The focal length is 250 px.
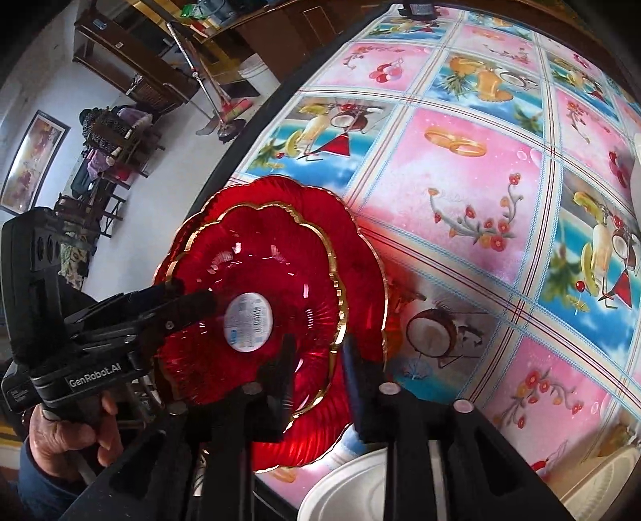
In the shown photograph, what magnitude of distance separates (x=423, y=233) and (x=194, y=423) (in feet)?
0.548

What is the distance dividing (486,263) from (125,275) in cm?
264.6

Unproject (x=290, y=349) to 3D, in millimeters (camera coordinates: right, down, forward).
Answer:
(-11, 31, 103)

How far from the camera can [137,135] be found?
1876mm

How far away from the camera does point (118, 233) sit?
2.230m

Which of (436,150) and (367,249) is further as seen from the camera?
(436,150)

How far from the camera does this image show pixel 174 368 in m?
0.164

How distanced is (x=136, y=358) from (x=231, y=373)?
0.311ft

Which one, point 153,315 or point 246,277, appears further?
point 246,277

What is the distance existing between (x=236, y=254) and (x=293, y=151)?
0.408 ft

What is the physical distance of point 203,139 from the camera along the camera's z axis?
1788 millimetres

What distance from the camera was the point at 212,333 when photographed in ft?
0.601

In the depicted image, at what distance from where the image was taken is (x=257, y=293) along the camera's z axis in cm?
17.9

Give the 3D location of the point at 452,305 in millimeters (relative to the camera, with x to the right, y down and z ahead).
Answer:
(87, 18, 139)

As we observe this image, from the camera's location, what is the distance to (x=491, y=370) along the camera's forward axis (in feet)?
0.386

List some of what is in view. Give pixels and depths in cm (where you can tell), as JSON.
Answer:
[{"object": "larger plate", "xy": [361, 273], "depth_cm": 12.6}, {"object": "small plate", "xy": [257, 257], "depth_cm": 17.7}, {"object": "white plate", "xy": [345, 489]}]

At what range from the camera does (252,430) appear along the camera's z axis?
61mm

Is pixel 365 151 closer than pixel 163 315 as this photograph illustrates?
No
